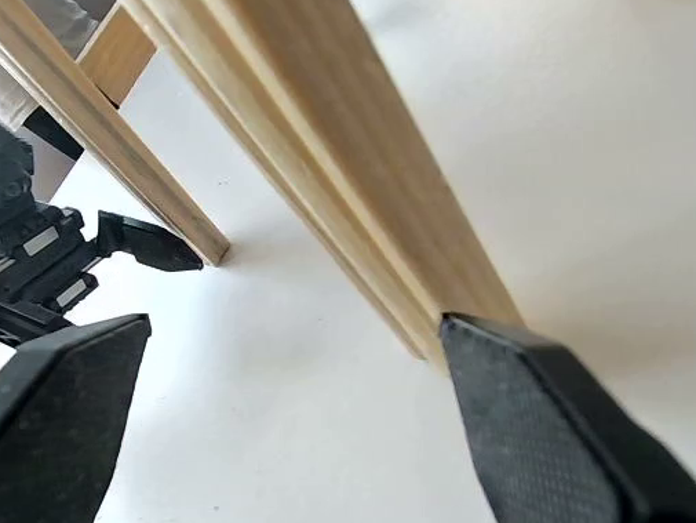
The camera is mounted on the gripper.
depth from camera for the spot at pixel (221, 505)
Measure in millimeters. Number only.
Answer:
157
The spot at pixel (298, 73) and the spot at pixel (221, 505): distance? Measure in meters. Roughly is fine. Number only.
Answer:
0.16
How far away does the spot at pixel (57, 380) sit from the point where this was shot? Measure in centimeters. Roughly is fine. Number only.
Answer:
6
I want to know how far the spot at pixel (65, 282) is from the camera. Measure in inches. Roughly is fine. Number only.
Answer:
9
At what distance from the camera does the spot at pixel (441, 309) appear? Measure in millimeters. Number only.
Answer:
107
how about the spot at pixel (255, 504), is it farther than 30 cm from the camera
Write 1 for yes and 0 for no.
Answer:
0
